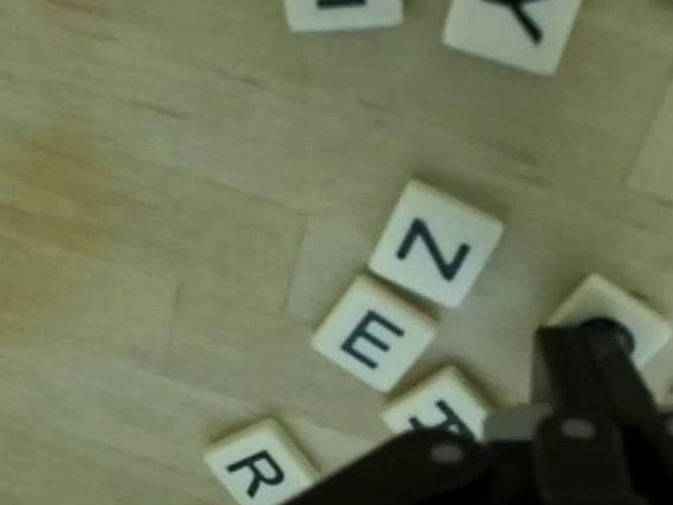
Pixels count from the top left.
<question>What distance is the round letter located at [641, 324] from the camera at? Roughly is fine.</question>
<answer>0.17m</answer>
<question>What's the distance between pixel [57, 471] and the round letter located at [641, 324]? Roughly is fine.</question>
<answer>0.13m</answer>
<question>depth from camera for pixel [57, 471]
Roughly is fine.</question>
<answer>0.21m</answer>
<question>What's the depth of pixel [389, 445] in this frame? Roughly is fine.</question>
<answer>0.12m</answer>
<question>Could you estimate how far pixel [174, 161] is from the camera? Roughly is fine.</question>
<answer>0.17m</answer>
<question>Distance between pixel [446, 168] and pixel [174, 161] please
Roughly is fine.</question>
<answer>0.05m</answer>
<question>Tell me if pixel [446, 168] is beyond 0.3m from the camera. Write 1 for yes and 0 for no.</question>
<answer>0</answer>
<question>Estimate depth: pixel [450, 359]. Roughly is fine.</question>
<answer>0.18m</answer>
